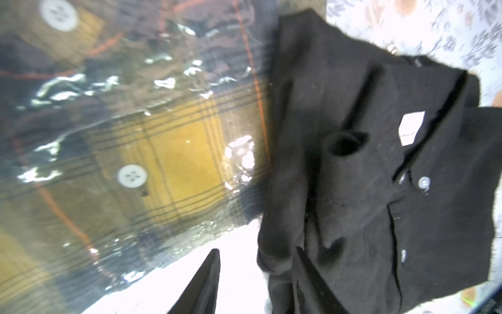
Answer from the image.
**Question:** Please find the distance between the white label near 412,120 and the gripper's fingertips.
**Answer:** 15.4 cm

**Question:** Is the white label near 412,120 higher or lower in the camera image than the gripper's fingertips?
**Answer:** higher

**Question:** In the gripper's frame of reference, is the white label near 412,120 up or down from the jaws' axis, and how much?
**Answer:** up by 4.8 cm

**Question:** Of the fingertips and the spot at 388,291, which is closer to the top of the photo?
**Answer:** the fingertips

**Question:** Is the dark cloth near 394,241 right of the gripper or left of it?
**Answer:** right

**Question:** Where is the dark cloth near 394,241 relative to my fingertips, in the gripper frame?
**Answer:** right by 13.9 cm, then down by 6.0 cm, then forward by 5.6 cm

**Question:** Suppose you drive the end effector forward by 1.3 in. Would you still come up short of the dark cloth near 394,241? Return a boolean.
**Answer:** true

